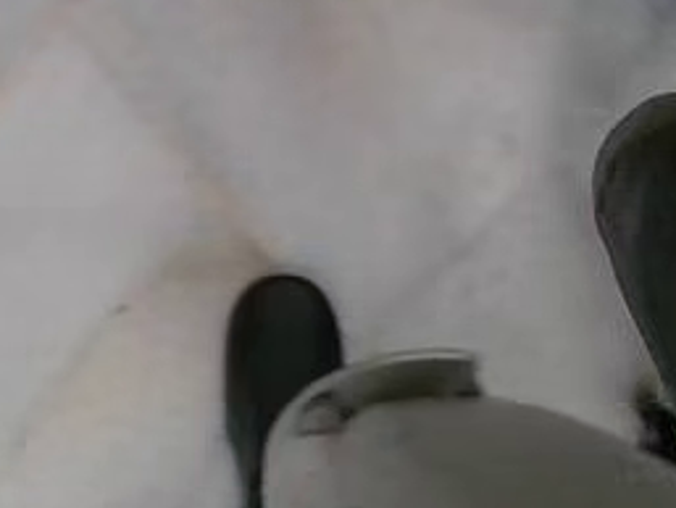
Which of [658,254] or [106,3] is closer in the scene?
[658,254]

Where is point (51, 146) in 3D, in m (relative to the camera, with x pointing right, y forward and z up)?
(-0.172, 0.620, 0.064)

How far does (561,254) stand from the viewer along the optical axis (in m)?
0.673

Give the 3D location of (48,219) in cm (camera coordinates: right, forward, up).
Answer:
(-17.2, 62.0, 2.0)

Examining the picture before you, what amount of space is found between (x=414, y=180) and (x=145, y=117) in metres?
0.167

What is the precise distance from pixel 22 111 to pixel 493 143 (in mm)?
287

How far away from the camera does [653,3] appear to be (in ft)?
2.239

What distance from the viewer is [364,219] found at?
65.2cm

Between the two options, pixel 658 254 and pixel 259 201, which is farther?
pixel 259 201

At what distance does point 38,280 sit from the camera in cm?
62.0

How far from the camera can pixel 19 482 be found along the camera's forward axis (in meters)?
0.619

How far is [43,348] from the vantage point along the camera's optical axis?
2.035 ft

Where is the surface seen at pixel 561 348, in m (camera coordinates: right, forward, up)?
(0.131, 0.673, -0.054)

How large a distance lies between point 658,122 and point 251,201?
21.49 inches

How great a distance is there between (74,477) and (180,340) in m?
0.099

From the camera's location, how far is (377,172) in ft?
2.142

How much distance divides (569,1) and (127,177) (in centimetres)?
29.6

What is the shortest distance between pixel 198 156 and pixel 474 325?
194 mm

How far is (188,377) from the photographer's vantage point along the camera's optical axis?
0.634 metres

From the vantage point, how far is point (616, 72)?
0.678 metres
